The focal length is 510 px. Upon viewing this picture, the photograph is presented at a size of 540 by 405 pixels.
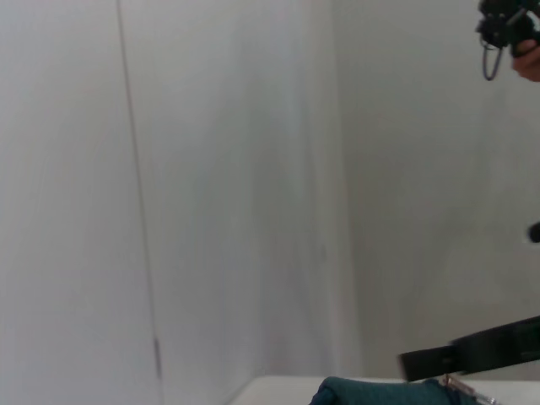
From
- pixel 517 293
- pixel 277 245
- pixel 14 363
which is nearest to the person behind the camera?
pixel 14 363

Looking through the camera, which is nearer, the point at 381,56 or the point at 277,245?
the point at 277,245

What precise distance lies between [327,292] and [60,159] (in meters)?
0.926

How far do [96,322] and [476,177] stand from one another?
1.296 meters

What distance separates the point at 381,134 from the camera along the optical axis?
1580 mm

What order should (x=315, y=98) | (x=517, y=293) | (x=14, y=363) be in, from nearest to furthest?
(x=14, y=363), (x=315, y=98), (x=517, y=293)

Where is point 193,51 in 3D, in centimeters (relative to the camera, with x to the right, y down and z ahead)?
(-9.6, -20.9, 69.9)

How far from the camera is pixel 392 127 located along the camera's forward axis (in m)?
1.569

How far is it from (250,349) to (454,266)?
936mm

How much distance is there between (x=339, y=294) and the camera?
1394 millimetres

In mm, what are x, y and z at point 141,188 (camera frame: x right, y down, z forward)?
(-134, -18, 560)

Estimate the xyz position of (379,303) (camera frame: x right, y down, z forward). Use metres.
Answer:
(0.358, 0.307, 1.607)

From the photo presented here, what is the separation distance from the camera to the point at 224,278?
28.78 inches

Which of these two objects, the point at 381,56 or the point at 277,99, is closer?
the point at 277,99

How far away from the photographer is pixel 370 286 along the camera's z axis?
161.1 cm

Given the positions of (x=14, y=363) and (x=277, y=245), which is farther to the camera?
(x=277, y=245)

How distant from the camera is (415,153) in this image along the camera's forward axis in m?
1.552

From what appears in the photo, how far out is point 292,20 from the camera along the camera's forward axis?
1.159 metres

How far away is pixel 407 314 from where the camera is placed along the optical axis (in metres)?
1.581

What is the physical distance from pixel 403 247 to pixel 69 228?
127.2 centimetres

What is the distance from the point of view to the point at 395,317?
1.594m

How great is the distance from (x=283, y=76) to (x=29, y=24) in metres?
0.681

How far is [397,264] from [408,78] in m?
0.565
